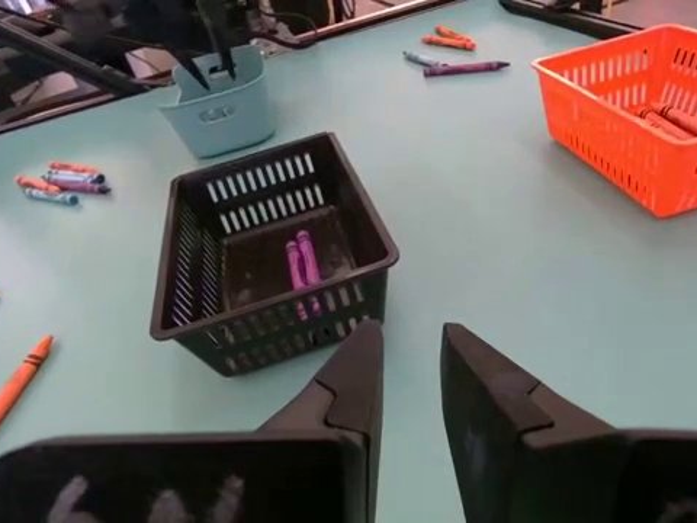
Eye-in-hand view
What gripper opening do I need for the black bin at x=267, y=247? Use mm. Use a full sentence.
For the black bin at x=267, y=247, the width is 110 mm.

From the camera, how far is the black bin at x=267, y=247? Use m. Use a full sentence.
The z-distance from the camera to the black bin at x=267, y=247 is 0.322 m.

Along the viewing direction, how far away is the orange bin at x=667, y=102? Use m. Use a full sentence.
The orange bin at x=667, y=102 appears at a camera distance of 0.357 m.

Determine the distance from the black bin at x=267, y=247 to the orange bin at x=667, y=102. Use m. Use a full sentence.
Taking depth into account, the black bin at x=267, y=247 and the orange bin at x=667, y=102 are 0.316 m apart.

